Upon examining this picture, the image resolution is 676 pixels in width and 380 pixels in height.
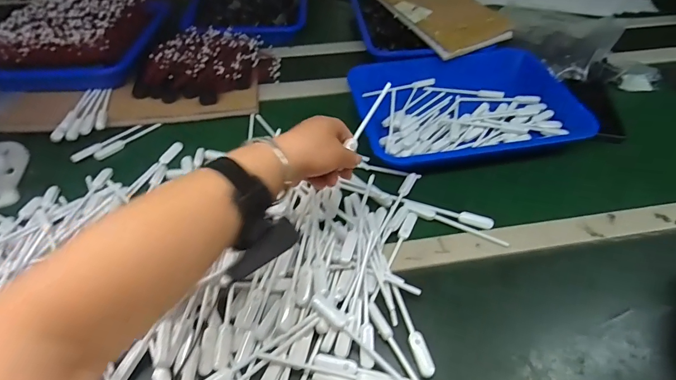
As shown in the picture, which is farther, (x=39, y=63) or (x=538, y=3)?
(x=538, y=3)

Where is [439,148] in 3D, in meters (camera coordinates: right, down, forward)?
(0.159, -0.065, 0.591)

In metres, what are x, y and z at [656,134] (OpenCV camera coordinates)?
(0.584, -0.101, 0.687)

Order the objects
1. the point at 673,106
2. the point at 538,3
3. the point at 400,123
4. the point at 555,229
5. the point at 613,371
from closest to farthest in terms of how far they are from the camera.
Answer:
the point at 613,371 < the point at 555,229 < the point at 400,123 < the point at 673,106 < the point at 538,3

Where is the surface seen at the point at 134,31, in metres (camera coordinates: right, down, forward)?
(-0.390, -0.306, 0.746)

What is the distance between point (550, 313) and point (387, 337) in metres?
0.190

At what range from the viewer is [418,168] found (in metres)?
0.573

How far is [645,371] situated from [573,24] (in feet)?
2.527

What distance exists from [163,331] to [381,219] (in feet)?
0.945

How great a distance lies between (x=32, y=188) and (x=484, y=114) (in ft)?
2.370

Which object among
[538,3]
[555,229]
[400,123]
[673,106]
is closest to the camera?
[555,229]

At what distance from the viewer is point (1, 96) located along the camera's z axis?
691 mm

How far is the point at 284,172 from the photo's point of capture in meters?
0.342

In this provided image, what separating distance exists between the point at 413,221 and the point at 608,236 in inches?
10.19

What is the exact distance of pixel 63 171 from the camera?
599mm

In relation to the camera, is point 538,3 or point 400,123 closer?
point 400,123

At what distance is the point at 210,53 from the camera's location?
74.0 cm

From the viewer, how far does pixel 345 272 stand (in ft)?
1.516

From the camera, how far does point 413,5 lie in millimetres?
819

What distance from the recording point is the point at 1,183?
57.2cm

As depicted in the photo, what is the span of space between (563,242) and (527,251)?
0.054m

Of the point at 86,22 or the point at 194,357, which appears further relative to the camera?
the point at 86,22

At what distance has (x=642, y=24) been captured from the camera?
0.915 meters
